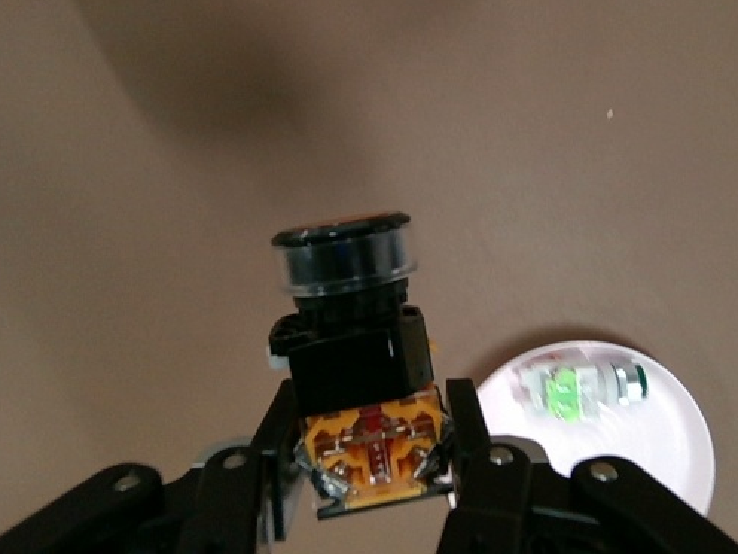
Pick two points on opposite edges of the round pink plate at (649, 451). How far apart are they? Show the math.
Actual size ≈ 16.4 cm
Edges: (485, 380), (713, 444)
Size in the image = √((713 − 485)² + (444 − 380)²) = 237 px
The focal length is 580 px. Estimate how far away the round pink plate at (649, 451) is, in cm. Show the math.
Distance from the camera = focal length × actual size / size in the image = 580 × 16.4 / 237 = 40.1 cm
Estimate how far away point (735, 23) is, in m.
0.392
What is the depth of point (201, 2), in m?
0.386
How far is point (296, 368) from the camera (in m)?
0.131
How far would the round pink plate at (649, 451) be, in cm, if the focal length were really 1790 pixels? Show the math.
Distance from the camera = focal length × actual size / size in the image = 1790 × 16.4 / 237 = 123.9 cm
